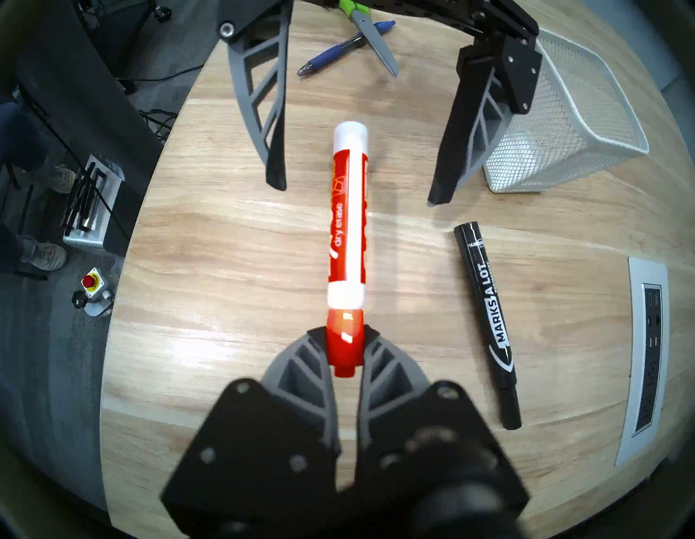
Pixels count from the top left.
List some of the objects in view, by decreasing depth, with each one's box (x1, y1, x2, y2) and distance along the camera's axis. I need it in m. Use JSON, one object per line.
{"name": "green scissors", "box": [339, 0, 399, 77], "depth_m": 0.242}
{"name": "blue pen", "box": [297, 20, 395, 76], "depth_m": 0.229}
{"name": "black marker", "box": [454, 222, 522, 430], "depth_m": 0.198}

